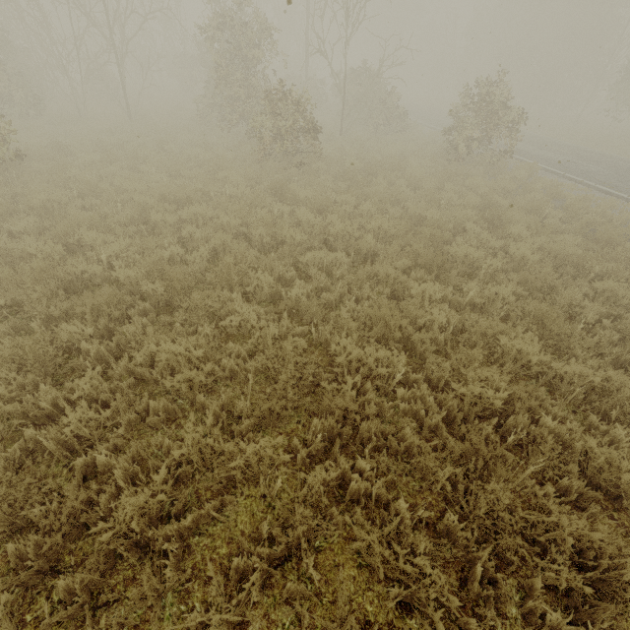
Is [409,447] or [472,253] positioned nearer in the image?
[409,447]

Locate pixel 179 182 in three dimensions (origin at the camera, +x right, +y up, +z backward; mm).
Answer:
(-4132, 4042, -9617)

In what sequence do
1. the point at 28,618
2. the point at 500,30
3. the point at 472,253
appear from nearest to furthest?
1. the point at 28,618
2. the point at 472,253
3. the point at 500,30

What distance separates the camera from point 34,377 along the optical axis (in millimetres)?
3830

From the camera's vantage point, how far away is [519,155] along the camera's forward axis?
1595 cm

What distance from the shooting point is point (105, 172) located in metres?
9.99

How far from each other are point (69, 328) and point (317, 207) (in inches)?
249

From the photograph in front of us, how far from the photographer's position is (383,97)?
56.8ft

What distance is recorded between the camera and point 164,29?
25.4 m

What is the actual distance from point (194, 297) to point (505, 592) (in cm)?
480

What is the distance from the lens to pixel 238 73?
12453mm

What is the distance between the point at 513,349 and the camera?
4.41 metres

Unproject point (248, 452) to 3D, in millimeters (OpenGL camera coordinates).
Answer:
(-639, -1320, -3027)

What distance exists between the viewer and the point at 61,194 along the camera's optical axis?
813 cm

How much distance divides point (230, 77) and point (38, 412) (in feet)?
45.5

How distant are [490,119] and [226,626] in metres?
17.3

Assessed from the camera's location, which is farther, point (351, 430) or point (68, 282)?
point (68, 282)

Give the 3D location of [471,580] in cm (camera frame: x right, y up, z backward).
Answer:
(134, -227, -270)

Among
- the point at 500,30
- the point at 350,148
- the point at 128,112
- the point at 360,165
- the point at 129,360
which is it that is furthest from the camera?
the point at 500,30

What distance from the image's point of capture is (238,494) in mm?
3029

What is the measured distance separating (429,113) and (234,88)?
20657 millimetres

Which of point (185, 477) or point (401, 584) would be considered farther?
point (185, 477)
